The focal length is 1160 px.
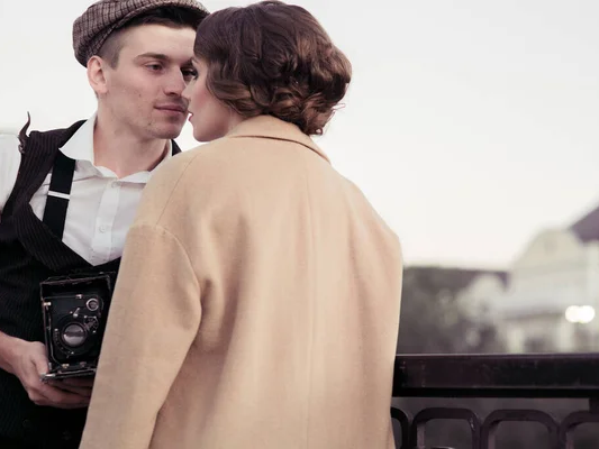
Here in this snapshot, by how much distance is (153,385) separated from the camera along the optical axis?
1.98 metres

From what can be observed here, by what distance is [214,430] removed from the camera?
2.00m

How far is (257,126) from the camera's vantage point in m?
2.21

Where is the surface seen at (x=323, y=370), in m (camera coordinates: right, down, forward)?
(0.04, 0.27, 2.13)

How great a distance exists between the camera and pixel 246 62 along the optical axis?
2237 millimetres

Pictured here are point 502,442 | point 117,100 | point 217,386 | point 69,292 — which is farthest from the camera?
point 502,442

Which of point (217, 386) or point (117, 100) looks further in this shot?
point (117, 100)

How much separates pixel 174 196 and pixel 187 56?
35.0 inches

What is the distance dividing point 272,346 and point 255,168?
323 mm

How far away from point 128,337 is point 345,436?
465 millimetres

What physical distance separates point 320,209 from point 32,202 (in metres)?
0.80

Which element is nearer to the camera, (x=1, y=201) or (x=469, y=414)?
(x=469, y=414)

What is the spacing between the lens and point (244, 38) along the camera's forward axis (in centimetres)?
225

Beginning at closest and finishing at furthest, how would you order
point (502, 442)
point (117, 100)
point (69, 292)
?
point (69, 292), point (117, 100), point (502, 442)

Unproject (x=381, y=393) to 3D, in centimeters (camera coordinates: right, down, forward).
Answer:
(16, 32, 221)

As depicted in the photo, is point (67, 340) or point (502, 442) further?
point (502, 442)

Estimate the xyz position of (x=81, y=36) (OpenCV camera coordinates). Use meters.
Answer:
(-0.57, -0.49, 3.02)

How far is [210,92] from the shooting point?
2.30m

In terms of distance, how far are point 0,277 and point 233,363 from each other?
0.80 meters

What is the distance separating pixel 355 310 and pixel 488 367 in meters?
0.30

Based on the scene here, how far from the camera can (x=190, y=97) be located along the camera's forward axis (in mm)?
2384

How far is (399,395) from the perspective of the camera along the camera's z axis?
89.5 inches

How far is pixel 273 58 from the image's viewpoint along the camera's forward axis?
222cm
